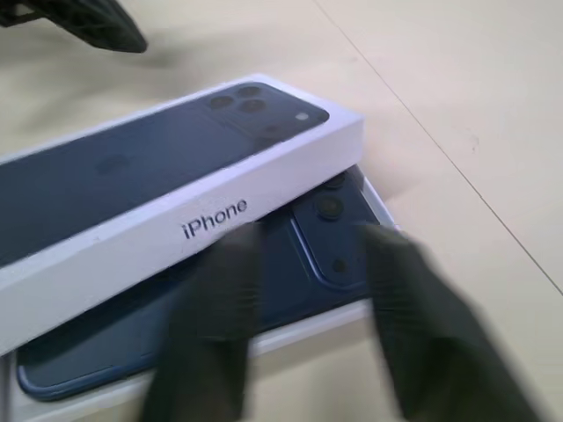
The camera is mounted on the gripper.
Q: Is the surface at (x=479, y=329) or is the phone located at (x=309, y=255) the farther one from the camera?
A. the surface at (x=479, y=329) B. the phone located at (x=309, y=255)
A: B
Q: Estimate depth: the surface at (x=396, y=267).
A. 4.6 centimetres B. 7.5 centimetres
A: B
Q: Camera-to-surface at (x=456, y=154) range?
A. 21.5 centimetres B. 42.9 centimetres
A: A
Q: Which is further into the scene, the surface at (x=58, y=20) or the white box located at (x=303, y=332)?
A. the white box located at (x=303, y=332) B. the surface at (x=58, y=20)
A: B
